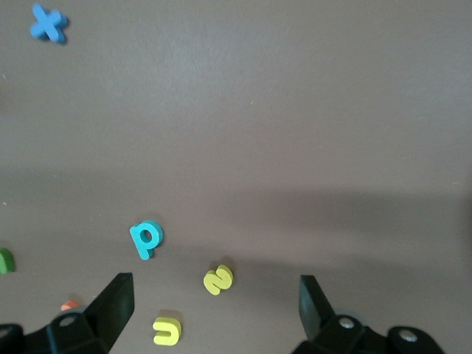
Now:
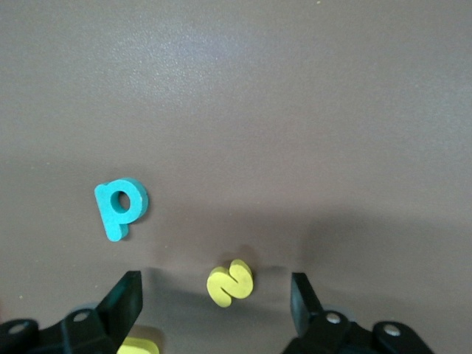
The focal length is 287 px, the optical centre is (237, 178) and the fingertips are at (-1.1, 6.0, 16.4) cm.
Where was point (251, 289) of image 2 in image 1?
[230, 283]
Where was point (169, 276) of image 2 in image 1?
[181, 277]
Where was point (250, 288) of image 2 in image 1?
[230, 283]
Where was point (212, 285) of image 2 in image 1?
[206, 282]
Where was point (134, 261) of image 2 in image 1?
[158, 270]
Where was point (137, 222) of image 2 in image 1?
[158, 246]
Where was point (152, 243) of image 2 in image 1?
[168, 258]
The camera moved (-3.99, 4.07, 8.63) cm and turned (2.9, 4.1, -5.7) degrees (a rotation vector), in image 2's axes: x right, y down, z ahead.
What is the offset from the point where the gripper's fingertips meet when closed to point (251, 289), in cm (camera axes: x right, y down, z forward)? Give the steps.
Match in image 1: (230, 283)
Lens distortion: small
Without the rotation = (230, 283) rotated by (-2.9, -4.1, 5.7) degrees = (198, 298)
Disparity in x = 198 - 251 = -53 px
Pixels from centre = 198 - 237 = -39 px
Depth = (focal length × move right - pixels from centre × move ahead) / disparity = (287 × (-3.99) - (-39) × 8.63) / (-53) = (-1145.13 - (-336.57)) / (-53) = -808.56 / (-53) = 15.3 cm
Right of the camera = (x - centre x) × depth / focal length = (251 - 237) × 15.3 / 287 = 0.7 cm
Down from the camera = (y - centre y) × depth / focal length = (289 - 178) × 15.3 / 287 = 5.9 cm
From the fingertips = (right, down, depth) - fingertips = (0.7, 5.9, 15.3) - (-1.1, 6.0, 16.4) = (1.8, -0.1, -1.1) cm
Between the fingers? yes
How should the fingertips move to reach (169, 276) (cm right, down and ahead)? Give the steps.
Match in image 1: (181, 277)
Lens distortion: small
Without the rotation = (181, 277) rotated by (-2.9, -4.1, 5.7) degrees = (147, 288)
Disparity in x = 147 - 169 = -22 px
Pixels from centre = 147 - 237 = -90 px
Depth = (focal length × move right - pixels from centre × move ahead) / disparity = (287 × (-3.99) - (-90) × 8.63) / (-22) = (-1145.13 - (-776.7)) / (-22) = -368.43 / (-22) = 16.7 cm
Right of the camera = (x - centre x) × depth / focal length = (169 - 237) × 16.7 / 287 = -4.0 cm
Down from the camera = (y - centre y) × depth / focal length = (276 - 178) × 16.7 / 287 = 5.7 cm
From the fingertips = (right, down, depth) - fingertips = (-4.0, 5.7, 16.7) - (-1.1, 6.0, 16.4) = (-2.9, -0.3, 0.3) cm
Between the fingers? maybe
